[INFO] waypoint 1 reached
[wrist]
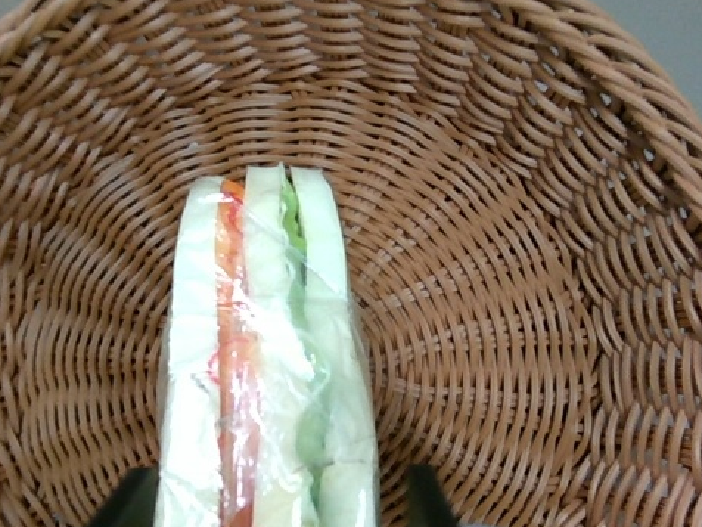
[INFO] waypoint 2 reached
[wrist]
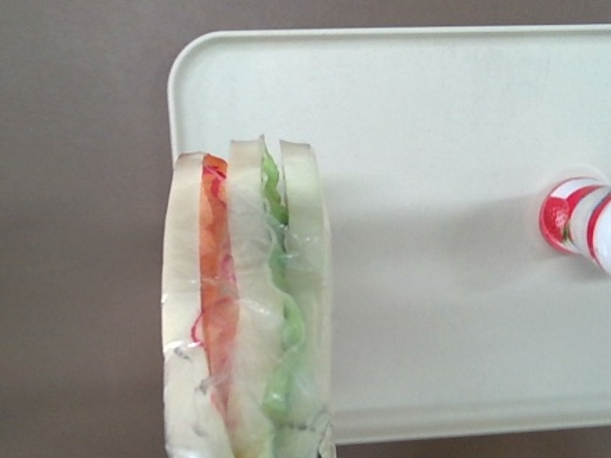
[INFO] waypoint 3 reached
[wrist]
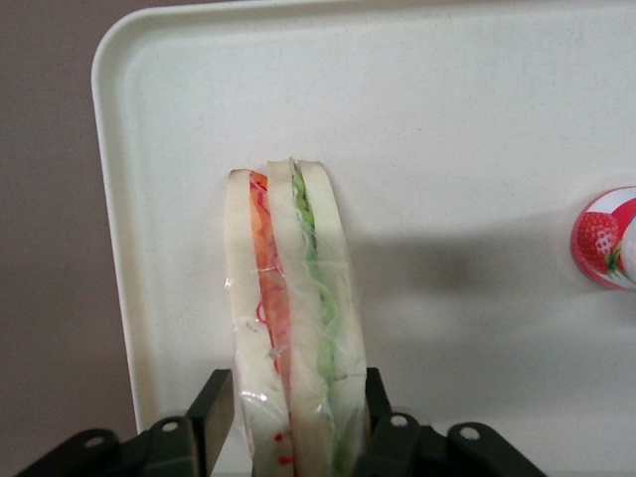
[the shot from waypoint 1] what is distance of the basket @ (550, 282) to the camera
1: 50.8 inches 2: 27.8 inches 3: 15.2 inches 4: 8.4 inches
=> 4: 8.4 inches
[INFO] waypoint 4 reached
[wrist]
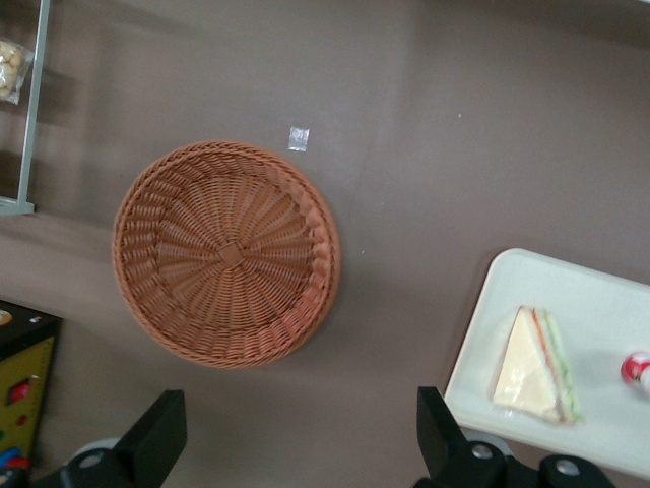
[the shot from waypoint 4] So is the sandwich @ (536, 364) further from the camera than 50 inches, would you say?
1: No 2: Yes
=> 1: No
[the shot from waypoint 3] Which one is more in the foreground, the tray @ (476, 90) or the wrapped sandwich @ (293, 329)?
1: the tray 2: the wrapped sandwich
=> 2: the wrapped sandwich
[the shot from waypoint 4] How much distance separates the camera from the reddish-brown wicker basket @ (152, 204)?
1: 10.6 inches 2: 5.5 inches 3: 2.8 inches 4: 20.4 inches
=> 4: 20.4 inches
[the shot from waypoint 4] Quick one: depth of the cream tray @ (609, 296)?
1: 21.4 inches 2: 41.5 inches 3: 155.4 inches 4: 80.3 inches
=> 1: 21.4 inches
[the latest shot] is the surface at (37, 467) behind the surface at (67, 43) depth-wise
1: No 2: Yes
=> 2: Yes
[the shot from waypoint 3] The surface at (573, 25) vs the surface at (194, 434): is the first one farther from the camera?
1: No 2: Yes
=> 2: Yes
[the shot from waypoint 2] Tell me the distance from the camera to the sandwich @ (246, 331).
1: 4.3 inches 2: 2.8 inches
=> 1: 4.3 inches
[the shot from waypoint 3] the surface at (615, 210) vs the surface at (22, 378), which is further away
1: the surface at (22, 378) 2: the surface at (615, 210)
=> 1: the surface at (22, 378)
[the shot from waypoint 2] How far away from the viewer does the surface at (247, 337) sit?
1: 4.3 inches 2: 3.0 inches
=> 1: 4.3 inches
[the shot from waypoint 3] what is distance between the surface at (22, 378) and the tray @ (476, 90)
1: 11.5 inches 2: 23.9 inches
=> 1: 11.5 inches
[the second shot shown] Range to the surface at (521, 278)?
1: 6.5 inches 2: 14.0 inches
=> 2: 14.0 inches
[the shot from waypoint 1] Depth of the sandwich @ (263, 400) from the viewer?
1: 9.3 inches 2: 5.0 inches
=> 2: 5.0 inches
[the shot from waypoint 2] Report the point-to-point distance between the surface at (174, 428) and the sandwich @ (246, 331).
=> 0.9 inches.
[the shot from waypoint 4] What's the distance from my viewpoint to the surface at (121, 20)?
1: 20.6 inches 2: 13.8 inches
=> 1: 20.6 inches
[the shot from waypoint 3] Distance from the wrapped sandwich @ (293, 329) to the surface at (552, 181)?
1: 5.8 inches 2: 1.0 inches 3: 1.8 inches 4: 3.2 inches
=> 1: 5.8 inches
